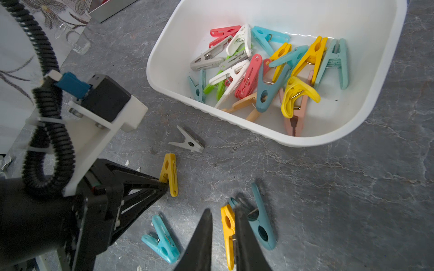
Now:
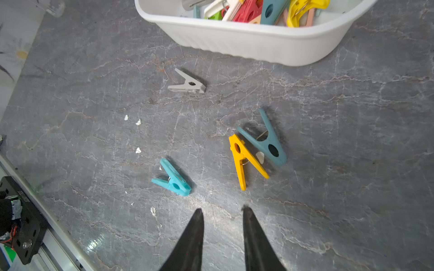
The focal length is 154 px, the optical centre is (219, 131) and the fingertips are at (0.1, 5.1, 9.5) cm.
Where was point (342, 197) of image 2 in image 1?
out of view
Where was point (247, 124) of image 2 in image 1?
[240, 195]
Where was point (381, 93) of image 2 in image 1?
[373, 188]
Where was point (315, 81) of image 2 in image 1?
[308, 163]
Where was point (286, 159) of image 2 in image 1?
[275, 243]
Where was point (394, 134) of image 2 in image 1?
[386, 236]
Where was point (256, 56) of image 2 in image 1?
[252, 131]
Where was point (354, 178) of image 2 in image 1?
out of view
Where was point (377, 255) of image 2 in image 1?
out of view
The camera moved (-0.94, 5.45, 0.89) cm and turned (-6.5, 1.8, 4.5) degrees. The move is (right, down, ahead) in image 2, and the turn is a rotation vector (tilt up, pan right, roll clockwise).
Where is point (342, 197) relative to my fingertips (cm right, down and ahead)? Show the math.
Match in image 1: out of view, so can't triangulate
Depth by eye ≈ 13.8 cm
Right of the camera ≈ 11.0 cm
Down from the camera ≈ 5.6 cm
Offset = (right, down, depth) - fingertips = (11.0, 5.6, 13.8) - (0.1, 5.1, 9.5) = (10.9, 0.5, 4.3) cm
Between the fingers? no
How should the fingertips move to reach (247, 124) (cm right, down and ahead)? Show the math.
Match in image 1: (240, 195)
Lens distortion: small, but non-square pixels can throw off triangulation
Depth by eye ≈ 17.9 cm
Right of the camera = (x - centre x) * depth / focal length = (247 - 219) * 17.9 / 154 = 3.3 cm
Down from the camera = (y - centre y) * depth / focal length = (124 - 131) * 17.9 / 154 = -0.8 cm
Offset = (right, down, depth) - fingertips = (3.3, -0.8, 17.9) - (0.1, 5.1, 9.5) = (3.2, -5.9, 8.4) cm
Between the fingers? no
